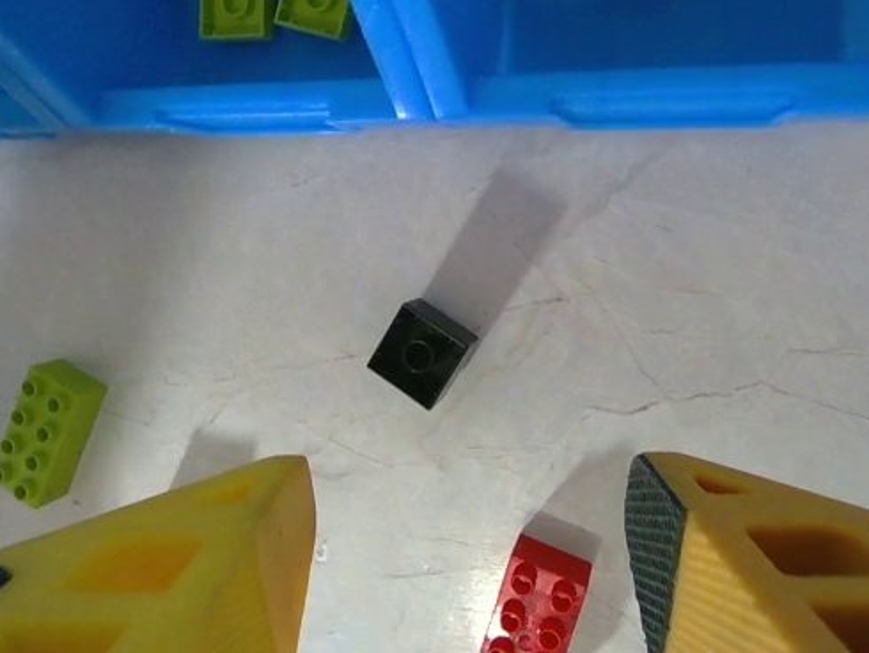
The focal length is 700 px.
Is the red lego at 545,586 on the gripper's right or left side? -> Right
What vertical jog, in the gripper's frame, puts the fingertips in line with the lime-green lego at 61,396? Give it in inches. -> 5.6 inches down
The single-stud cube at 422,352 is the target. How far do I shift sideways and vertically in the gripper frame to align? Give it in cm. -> 1.7 centimetres to the left, 9.3 centimetres down
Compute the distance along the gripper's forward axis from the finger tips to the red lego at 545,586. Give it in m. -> 0.112 metres
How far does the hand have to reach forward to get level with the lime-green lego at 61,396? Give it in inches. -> 7.4 inches
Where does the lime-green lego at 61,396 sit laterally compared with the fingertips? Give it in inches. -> 7.5 inches to the left
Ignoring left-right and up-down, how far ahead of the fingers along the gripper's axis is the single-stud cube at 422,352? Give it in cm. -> 15.9 centimetres
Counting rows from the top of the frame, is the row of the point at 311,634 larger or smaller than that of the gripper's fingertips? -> Larger
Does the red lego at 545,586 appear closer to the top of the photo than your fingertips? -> No
